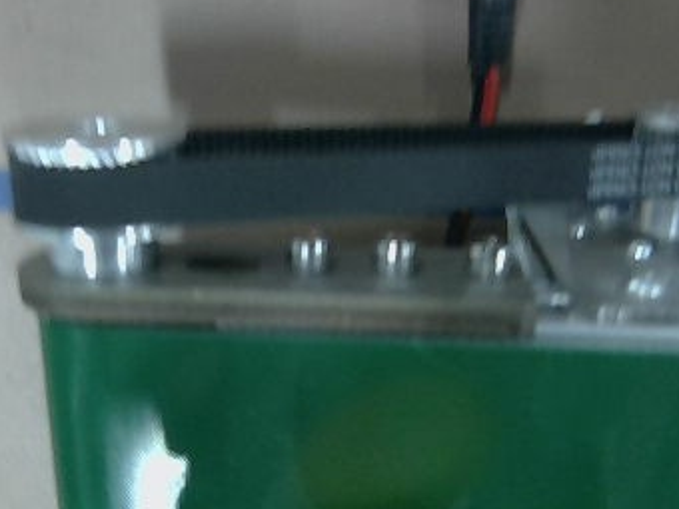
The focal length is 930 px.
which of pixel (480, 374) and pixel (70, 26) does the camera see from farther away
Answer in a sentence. Pixel (70, 26) is farther.
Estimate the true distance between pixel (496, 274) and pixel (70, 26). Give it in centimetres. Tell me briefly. Roughly 11.0cm in a straight line.
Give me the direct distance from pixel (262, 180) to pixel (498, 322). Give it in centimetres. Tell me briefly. 4.2cm
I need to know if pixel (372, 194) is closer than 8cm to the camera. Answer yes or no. no
